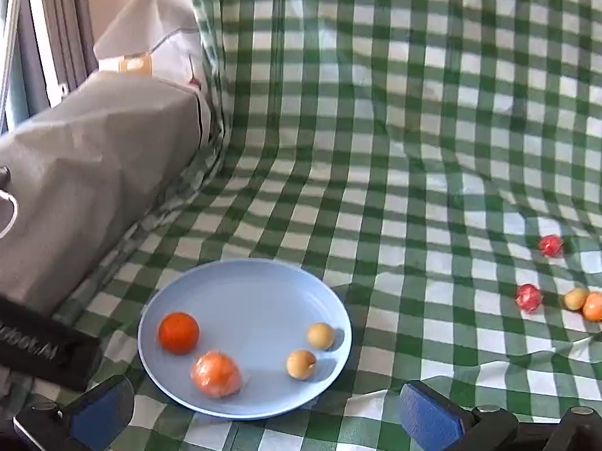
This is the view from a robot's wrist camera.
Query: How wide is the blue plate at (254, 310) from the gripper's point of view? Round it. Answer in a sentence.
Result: The width of the blue plate at (254, 310) is 19 cm.
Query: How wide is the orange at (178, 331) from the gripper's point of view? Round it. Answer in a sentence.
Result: The width of the orange at (178, 331) is 4 cm.
